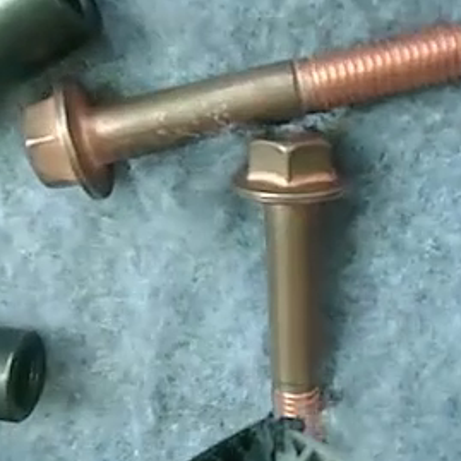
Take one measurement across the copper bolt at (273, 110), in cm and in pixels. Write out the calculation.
True size: about 6.5 cm
Opposite edges: (27, 149), (420, 88)
Size in pixels = sqrt((420 - 27)^2 + (149 - 88)^2) = 398 px
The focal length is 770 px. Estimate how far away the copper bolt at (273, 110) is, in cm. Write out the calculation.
Depth = focal length * true size / size in pixels = 770 * 6.5 / 398 = 12.6 cm
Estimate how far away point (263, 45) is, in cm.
12.9
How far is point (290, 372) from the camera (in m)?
0.143
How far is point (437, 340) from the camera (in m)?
0.147
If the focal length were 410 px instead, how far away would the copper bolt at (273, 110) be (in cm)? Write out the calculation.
Depth = focal length * true size / size in pixels = 410 * 6.5 / 398 = 6.7 cm
